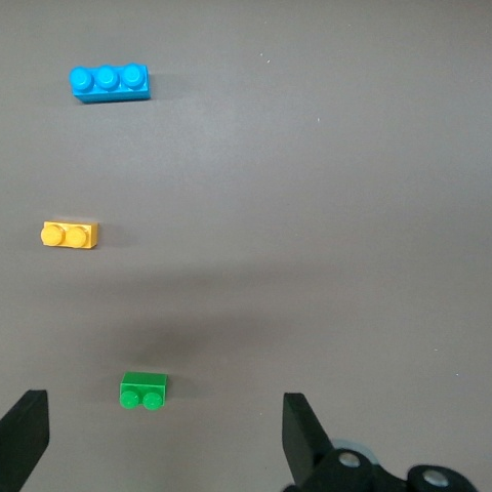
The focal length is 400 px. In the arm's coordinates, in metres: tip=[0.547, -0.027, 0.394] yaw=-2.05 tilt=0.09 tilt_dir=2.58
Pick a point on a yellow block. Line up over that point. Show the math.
Yellow block: pixel (65, 235)
Spot straight below the gripper: (187, 244)
Error right in the image ≈ -0.157 m
Error up in the image ≈ 0.023 m
Image right, in the arm's axes = (cos(yaw), sin(yaw)) = (cos(-2.05), sin(-2.05)) = (-0.461, -0.887)
Image up, in the arm's axes = (-sin(yaw), cos(yaw)) = (0.887, -0.461)
Move = error right × image right + error up × image up = -0.157 × (-0.461, -0.887) + 0.023 × (0.887, -0.461) = (0.093, 0.129) m
Target = tip + move = (0.547, -0.027) + (0.093, 0.129) = (0.640, 0.102) m
Length of the move = √(0.093² + 0.129²) = 0.159 m
Lined up before the move (within 0.02 m)? 0.159 ≥ 0.02, so no
